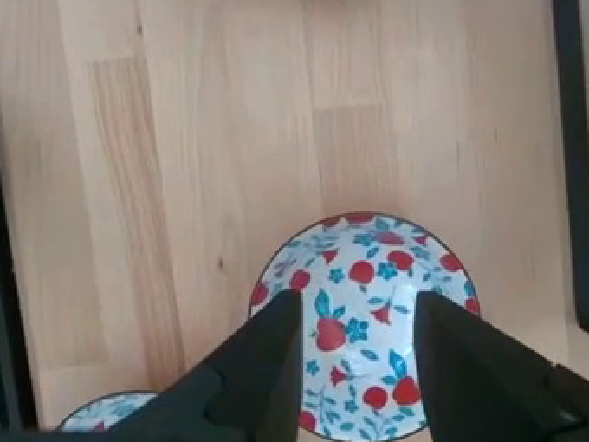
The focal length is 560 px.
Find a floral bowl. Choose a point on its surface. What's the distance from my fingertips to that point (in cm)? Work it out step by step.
Where the fingertips would meet: at (362, 327), depth ~ 10.9 cm
Floral bowl: at (364, 259), depth ~ 32.5 cm
Ahead = object depth - fingertip depth = 32.5 - 10.9 = 21.6 cm
Right of the fingertips ~ 2.2 cm
Down from the fingertips ~ -0.3 cm
Straight-line distance = sqrt(ahead**2 + right**2 + down**2) = sqrt(21.6**2 + 2.2**2 + (-0.3)**2) = 21.7 cm
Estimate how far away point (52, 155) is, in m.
0.334
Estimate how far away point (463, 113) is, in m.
0.334
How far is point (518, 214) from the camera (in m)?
0.340
